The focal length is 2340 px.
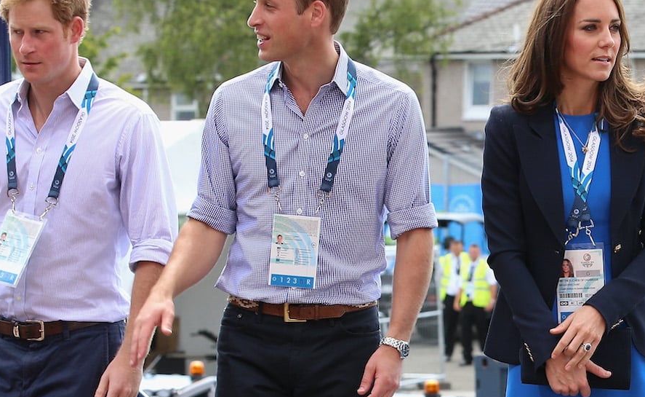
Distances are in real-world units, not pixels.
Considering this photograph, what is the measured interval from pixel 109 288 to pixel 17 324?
0.78 feet

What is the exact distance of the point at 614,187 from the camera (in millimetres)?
5166

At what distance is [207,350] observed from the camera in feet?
86.9

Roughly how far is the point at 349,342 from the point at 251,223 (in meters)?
0.37

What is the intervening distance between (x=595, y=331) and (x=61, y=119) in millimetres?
1539

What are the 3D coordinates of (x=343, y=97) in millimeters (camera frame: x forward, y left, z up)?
(5582, -50, 241)

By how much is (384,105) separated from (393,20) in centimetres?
4394

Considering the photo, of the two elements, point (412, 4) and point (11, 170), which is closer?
point (11, 170)

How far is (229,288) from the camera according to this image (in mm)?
5524

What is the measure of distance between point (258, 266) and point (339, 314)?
22 centimetres

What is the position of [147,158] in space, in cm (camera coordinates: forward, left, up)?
(567, 43, 10)

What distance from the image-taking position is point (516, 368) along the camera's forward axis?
5.32 meters

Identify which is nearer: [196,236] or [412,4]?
[196,236]

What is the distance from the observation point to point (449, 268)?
120ft

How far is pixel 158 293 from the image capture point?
5.24m

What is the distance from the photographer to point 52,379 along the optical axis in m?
5.54

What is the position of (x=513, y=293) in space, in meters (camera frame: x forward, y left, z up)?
(5.15, -0.42, -0.21)

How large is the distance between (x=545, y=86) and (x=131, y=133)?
1.04 metres

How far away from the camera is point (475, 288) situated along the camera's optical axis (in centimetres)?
3665

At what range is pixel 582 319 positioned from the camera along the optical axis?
16.5ft

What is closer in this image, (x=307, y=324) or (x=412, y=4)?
(x=307, y=324)
